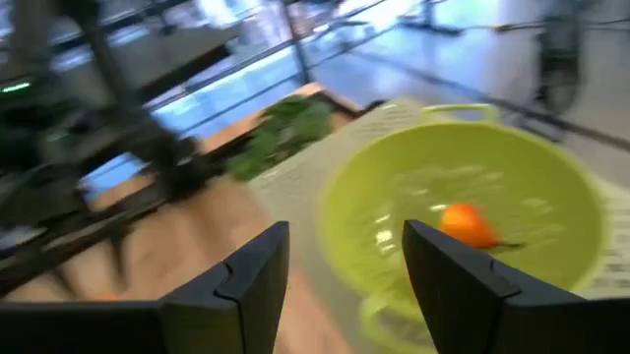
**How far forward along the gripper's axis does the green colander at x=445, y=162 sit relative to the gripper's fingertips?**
125 millimeters

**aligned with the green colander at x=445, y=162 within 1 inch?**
No

